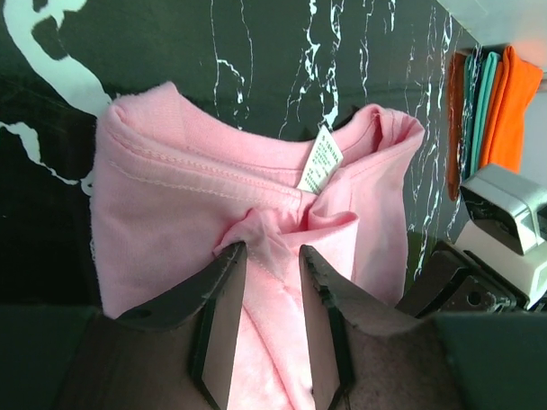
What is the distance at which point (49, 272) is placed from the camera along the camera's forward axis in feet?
0.33

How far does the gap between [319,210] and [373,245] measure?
0.08m

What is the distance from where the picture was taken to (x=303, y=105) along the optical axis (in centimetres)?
18.1

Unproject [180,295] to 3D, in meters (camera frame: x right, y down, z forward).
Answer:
(-0.023, 0.023, 0.088)

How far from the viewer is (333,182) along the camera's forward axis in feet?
0.61

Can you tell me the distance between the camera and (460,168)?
451 millimetres

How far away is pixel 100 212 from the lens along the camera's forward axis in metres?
0.10

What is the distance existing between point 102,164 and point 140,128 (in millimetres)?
16

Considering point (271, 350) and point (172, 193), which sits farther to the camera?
point (271, 350)

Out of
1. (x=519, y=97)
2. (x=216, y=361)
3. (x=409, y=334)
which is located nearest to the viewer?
(x=409, y=334)

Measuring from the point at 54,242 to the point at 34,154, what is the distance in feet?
0.08

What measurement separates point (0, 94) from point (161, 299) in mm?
65

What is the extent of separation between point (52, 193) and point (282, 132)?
0.338 feet

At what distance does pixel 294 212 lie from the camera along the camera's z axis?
0.545 ft

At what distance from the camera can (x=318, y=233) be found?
16.8 centimetres

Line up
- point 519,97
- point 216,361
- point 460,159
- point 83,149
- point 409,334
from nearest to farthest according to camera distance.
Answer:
point 409,334 < point 216,361 < point 83,149 < point 460,159 < point 519,97

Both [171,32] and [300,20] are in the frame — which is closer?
[171,32]

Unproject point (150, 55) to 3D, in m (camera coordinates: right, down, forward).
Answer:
(-0.040, -0.049, 0.114)

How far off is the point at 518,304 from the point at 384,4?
0.21 meters

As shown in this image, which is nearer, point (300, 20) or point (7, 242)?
point (7, 242)

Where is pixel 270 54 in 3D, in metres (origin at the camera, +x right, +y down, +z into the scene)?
(-0.001, -0.067, 0.157)

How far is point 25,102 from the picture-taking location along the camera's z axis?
0.09 metres

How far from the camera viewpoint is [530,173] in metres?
0.67
